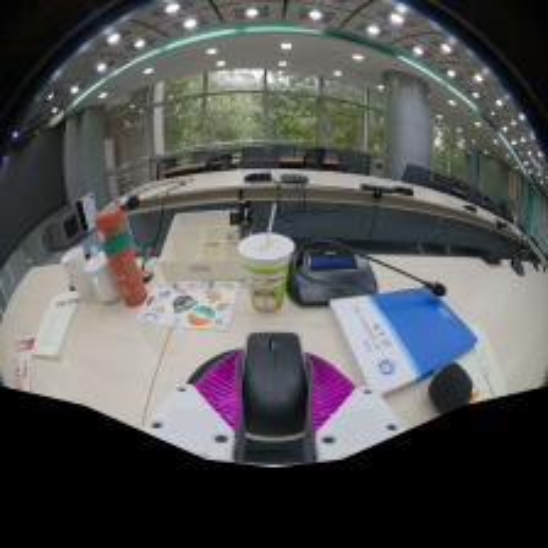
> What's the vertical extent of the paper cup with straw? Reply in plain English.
It's 0.141 m tall.
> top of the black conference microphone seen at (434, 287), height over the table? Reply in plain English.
It reaches 0.063 m.
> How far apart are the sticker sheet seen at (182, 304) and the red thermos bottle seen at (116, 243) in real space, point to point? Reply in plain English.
The distance is about 0.193 m.
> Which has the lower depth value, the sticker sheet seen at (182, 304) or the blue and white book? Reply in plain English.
That would be the blue and white book.
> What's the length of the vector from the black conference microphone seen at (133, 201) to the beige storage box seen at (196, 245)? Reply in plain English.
Close to 0.198 m.
